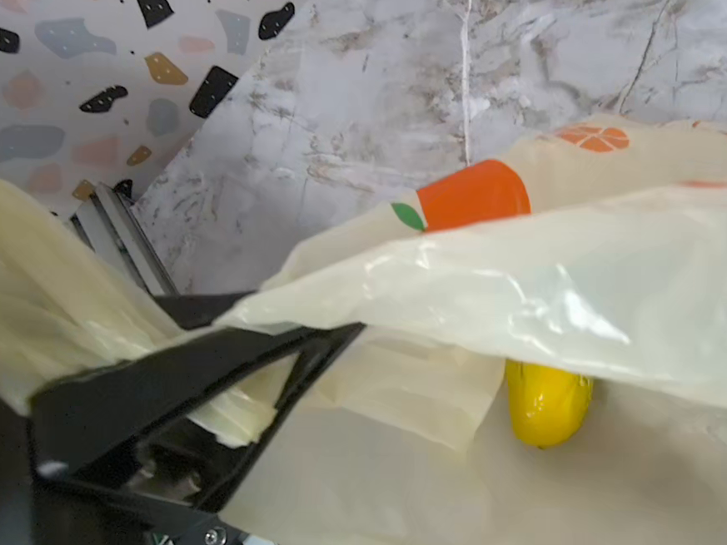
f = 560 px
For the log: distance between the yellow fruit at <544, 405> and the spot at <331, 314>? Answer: 185 millimeters
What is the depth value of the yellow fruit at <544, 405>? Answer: 282 millimeters
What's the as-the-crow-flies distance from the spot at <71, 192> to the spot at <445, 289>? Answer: 637 millimeters
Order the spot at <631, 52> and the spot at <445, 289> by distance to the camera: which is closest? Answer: the spot at <445, 289>
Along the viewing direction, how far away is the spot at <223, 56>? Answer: 661 millimeters
